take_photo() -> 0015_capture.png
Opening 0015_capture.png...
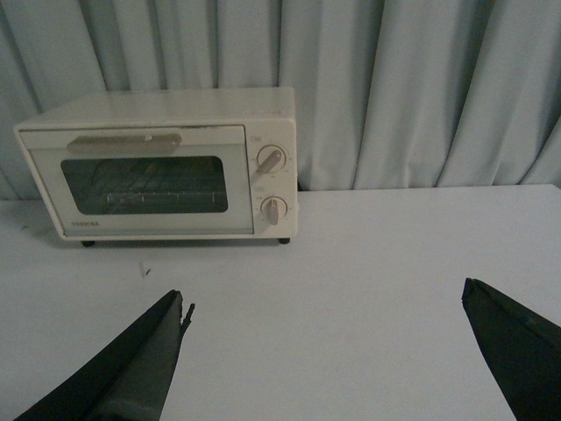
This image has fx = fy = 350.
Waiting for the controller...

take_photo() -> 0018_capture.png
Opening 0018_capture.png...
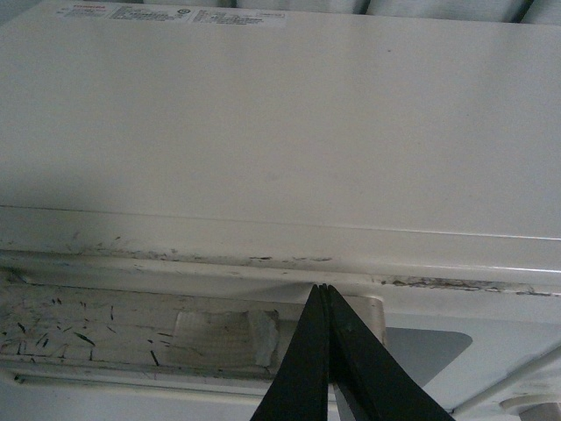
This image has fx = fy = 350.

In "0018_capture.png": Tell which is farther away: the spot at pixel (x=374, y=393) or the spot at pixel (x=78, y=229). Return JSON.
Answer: {"answer": "spot at pixel (x=78, y=229)"}
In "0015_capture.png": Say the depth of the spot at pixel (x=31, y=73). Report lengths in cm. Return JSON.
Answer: {"answer_cm": 53.9}
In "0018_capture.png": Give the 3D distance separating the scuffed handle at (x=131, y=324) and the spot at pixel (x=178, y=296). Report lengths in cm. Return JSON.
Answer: {"answer_cm": 1.5}
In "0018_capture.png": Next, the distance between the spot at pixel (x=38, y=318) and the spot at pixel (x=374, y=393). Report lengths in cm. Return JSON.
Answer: {"answer_cm": 9.7}
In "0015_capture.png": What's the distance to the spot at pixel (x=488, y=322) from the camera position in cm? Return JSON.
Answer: {"answer_cm": 9.0}
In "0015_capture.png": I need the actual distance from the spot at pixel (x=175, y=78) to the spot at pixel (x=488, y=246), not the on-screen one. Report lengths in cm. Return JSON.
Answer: {"answer_cm": 55.7}
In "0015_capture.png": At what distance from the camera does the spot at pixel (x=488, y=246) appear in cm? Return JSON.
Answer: {"answer_cm": 53.9}
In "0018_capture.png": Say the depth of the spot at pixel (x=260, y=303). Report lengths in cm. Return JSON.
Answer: {"answer_cm": 10.7}
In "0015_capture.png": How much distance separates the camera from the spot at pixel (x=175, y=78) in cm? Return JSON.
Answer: {"answer_cm": 55.0}
